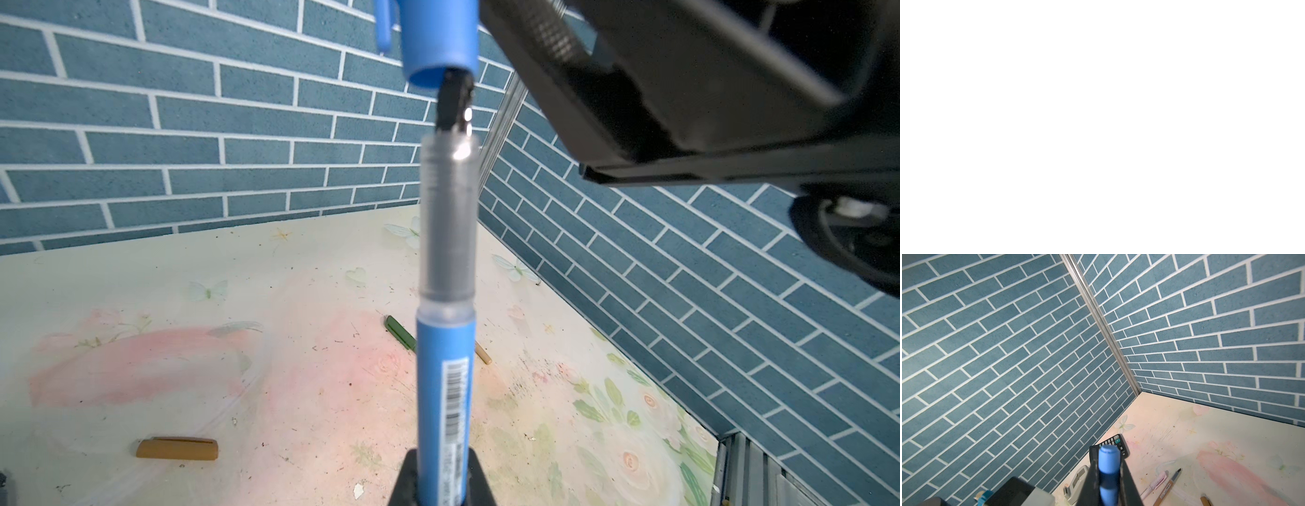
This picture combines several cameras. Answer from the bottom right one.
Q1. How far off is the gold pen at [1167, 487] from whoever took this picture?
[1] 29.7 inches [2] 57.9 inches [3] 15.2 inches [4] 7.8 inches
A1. 3

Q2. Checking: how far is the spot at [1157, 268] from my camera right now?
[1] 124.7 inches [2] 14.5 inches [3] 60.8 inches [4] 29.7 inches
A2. 2

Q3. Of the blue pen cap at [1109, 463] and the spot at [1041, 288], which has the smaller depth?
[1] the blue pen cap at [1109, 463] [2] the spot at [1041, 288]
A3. 1

